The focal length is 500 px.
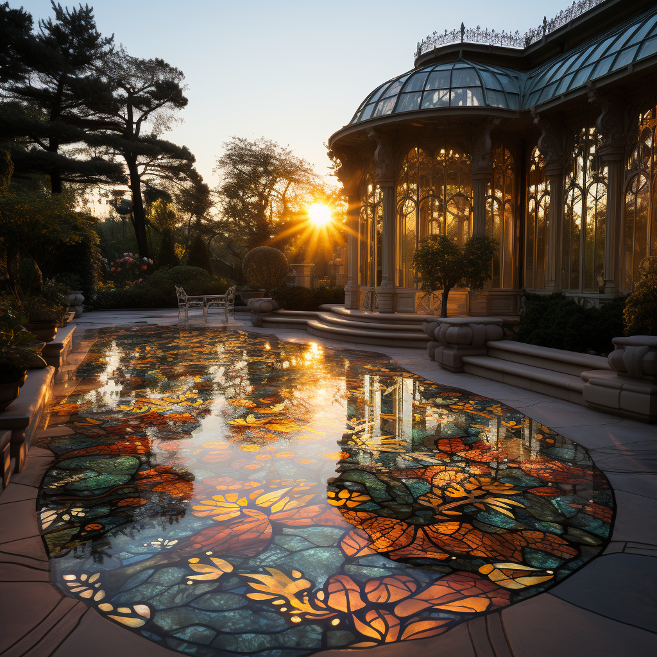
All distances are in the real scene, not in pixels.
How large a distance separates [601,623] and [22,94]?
2892 cm

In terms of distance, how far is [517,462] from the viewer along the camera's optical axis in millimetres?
3820

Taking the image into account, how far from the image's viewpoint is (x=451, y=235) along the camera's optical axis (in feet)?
38.0

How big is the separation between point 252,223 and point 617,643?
34337 millimetres

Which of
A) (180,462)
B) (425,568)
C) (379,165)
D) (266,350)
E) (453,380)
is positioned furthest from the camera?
(379,165)

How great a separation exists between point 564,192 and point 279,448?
839cm

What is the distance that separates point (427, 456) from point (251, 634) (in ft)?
7.51

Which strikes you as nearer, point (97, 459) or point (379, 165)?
point (97, 459)

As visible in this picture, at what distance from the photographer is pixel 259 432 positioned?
4.60m

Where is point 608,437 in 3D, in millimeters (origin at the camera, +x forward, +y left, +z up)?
(4371, -2456, -954)

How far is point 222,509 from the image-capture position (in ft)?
9.93

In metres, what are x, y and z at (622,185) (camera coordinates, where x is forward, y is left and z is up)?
(8.31, -4.91, 2.39)

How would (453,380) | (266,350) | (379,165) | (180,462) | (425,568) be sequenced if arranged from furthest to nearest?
(379,165) > (266,350) > (453,380) > (180,462) > (425,568)

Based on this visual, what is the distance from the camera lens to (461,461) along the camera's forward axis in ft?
12.6

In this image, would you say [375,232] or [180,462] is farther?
[375,232]

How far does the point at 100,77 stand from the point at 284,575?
28.5 meters

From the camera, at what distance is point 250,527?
2793 mm

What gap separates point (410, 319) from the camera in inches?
445

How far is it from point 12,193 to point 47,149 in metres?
15.3

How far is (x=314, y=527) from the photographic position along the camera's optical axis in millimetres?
2805

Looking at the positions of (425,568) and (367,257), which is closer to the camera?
(425,568)

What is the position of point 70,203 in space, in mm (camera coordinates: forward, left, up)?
(17109, 8844, 4306)

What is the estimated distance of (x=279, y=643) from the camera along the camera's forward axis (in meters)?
1.91
